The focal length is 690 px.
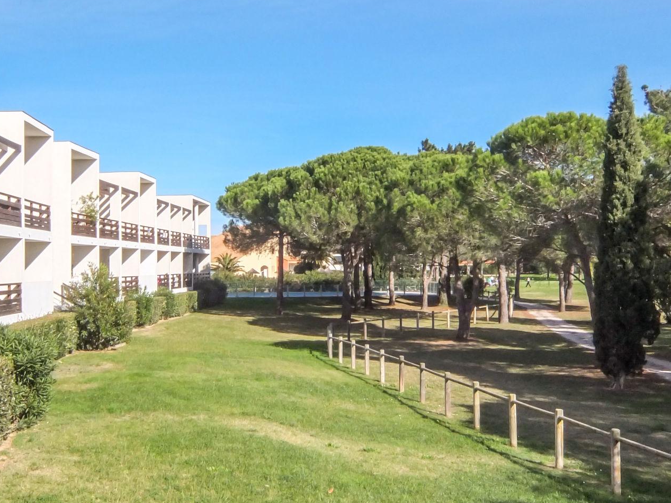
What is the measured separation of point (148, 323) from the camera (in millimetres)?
28999

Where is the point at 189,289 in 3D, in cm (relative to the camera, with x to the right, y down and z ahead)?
(-985, 259, 4526)

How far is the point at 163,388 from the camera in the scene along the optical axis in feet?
45.3

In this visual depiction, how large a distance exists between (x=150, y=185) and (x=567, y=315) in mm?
25414

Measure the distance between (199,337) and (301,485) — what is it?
1885cm

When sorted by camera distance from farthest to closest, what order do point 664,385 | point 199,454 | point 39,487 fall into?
point 664,385 → point 199,454 → point 39,487

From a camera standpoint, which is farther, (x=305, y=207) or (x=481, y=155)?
(x=305, y=207)

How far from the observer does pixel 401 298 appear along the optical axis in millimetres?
55986

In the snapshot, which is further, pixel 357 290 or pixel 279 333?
pixel 357 290

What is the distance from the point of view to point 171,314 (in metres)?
34.5

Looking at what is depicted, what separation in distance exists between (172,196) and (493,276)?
31860 mm

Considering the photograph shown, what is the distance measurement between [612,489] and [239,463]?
462 centimetres

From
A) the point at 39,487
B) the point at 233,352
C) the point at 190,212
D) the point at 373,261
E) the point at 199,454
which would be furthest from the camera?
the point at 190,212

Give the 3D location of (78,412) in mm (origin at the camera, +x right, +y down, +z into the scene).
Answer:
(-4463, 2801, 11410)

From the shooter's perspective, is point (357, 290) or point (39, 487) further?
point (357, 290)

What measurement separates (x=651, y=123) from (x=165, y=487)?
1652 centimetres

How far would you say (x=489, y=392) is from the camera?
12398 millimetres

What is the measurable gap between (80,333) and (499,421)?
13076 millimetres

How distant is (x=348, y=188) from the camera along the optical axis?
3374 centimetres

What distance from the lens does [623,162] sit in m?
16.7

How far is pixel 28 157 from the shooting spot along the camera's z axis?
21189 millimetres

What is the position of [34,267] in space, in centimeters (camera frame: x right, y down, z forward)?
(-963, 49, 2103)

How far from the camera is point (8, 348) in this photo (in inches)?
390
